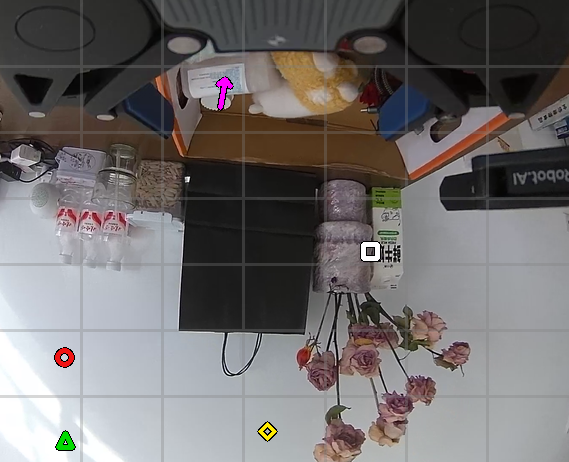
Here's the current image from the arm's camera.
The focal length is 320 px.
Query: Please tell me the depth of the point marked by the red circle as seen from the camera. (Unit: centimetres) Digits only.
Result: 56.0
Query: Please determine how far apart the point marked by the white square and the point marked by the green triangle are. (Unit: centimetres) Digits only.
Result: 88.3
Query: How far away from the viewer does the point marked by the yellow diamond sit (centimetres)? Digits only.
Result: 64.4
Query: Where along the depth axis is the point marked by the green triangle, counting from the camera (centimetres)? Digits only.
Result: 51.4
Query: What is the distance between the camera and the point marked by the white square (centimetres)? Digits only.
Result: 65.8
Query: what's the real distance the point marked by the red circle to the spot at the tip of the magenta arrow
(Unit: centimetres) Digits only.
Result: 70.0
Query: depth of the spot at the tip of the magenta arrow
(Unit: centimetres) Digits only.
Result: 24.7
